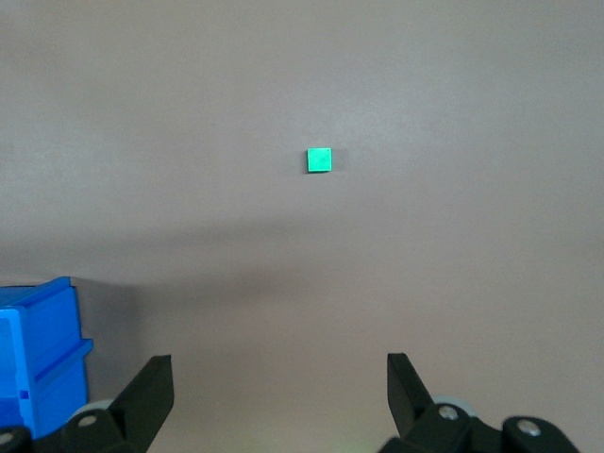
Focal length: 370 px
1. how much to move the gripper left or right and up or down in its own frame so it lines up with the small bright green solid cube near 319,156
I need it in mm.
38 mm to the right, then 123 mm up
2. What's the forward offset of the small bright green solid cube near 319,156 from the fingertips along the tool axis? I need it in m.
0.41 m
